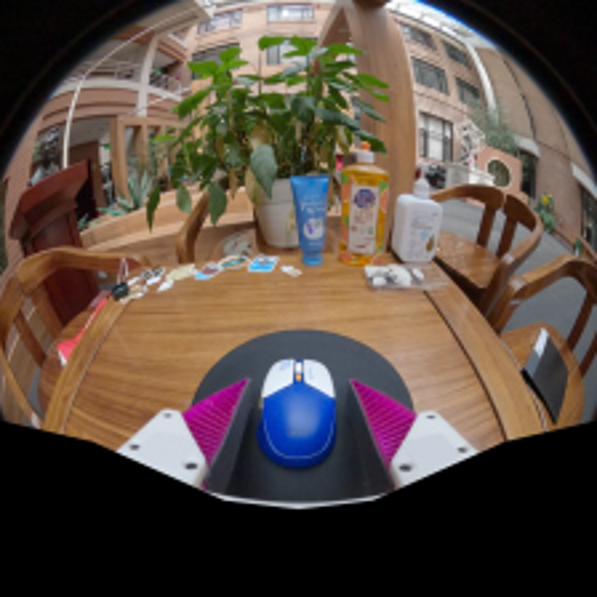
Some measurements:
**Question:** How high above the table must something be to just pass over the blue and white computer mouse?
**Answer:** Its top is 34mm up.

